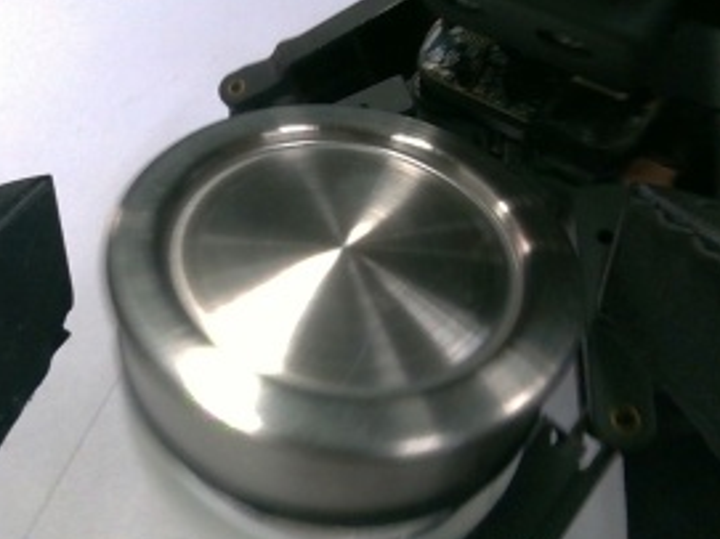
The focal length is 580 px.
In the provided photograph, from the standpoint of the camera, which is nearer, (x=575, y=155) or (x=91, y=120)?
(x=575, y=155)

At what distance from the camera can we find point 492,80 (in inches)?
3.85

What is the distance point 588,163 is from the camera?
96mm

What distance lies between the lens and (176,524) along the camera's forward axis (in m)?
0.197

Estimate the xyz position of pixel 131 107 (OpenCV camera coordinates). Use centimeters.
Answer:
(-13.9, -9.9, 33.6)

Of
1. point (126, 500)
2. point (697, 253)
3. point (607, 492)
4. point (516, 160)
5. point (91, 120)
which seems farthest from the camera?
point (91, 120)

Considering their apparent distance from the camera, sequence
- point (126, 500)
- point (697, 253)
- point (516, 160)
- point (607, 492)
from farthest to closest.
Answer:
point (607, 492) → point (126, 500) → point (516, 160) → point (697, 253)

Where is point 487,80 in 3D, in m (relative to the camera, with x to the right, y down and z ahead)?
(0.021, -0.031, 0.098)

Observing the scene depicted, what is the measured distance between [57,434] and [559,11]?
21.6 centimetres

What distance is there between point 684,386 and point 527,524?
31 mm

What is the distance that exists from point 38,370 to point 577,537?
0.201 metres

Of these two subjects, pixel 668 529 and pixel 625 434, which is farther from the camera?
pixel 668 529

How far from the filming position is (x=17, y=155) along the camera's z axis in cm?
29.7

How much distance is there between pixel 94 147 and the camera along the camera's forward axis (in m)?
0.309

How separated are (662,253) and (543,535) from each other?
47 mm

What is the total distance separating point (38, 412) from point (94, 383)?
0.075 feet

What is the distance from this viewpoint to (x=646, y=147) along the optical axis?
102mm

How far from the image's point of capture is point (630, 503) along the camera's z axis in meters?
0.229

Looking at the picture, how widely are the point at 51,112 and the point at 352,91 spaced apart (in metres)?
0.271

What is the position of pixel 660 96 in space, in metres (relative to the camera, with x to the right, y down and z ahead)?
(0.048, -0.028, 0.098)

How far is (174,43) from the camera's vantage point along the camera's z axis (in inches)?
15.25

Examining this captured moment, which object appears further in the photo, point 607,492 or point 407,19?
point 607,492

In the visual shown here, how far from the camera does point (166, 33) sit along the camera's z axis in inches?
15.52
